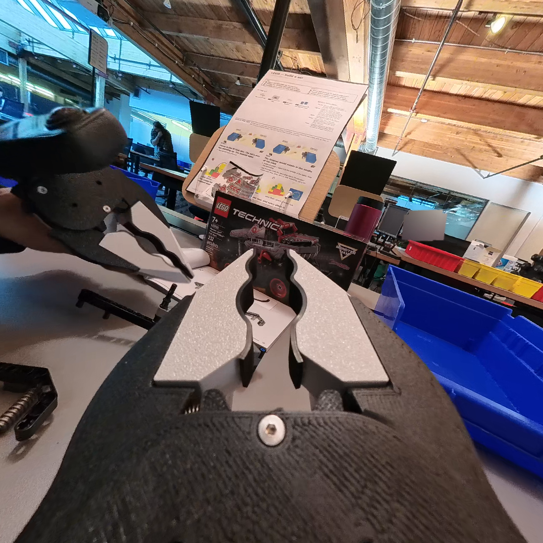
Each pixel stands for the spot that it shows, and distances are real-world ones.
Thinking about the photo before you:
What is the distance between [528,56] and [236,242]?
4.921 metres

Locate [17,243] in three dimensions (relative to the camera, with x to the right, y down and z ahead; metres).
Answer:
(-0.230, -0.026, 0.206)

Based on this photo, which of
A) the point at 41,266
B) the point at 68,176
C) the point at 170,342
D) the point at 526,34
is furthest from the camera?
the point at 526,34

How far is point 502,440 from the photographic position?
0.667 feet

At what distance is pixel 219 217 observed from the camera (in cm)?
39.9

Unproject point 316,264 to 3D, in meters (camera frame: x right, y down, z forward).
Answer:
(0.067, -0.010, 0.342)

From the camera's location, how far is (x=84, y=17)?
12.090 ft

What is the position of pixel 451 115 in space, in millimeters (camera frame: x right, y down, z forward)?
(3311, -2870, 4184)

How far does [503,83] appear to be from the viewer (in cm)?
303.5

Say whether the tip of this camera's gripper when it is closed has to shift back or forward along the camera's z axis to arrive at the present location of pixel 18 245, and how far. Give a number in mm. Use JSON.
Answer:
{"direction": "forward", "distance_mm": 63}

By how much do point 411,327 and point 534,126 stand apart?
593.4 centimetres

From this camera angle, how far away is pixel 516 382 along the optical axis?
312mm

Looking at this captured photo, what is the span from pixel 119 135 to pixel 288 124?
502 mm

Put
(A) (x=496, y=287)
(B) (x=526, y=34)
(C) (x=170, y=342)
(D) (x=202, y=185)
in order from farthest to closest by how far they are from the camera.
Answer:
(B) (x=526, y=34), (A) (x=496, y=287), (D) (x=202, y=185), (C) (x=170, y=342)

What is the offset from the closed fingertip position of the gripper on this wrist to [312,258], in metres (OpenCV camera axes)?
(0.061, -0.005, 0.190)

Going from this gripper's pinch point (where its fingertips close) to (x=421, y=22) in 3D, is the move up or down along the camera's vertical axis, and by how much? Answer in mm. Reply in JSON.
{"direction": "up", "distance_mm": 3183}

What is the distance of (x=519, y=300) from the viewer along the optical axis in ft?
4.314

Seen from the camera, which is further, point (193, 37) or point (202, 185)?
point (193, 37)

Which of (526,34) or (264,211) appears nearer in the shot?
(264,211)

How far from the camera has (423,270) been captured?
1.603 m

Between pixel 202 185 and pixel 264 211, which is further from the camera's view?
pixel 202 185

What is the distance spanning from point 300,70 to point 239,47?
132.2 centimetres

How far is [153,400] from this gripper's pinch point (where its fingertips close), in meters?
0.110

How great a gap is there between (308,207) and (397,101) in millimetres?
5503

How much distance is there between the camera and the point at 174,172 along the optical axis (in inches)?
88.26

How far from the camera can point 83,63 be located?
16.188 ft

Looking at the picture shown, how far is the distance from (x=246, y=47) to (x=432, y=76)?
350.1 centimetres
